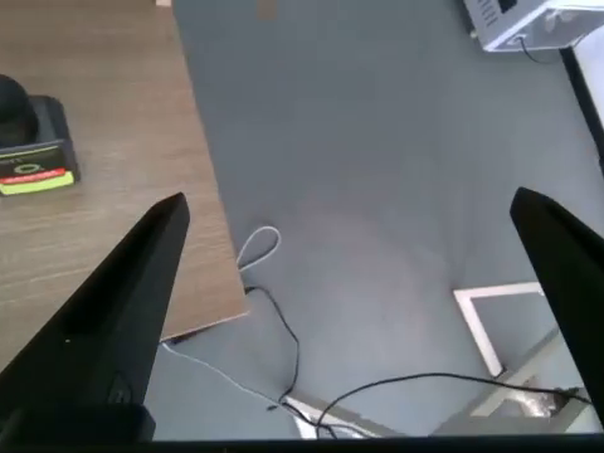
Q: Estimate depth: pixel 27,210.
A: About 36.0 centimeters
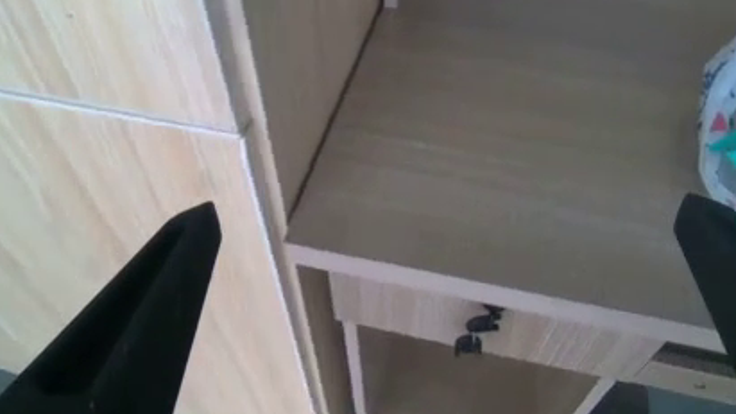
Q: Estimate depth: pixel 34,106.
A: About 42.1 centimeters
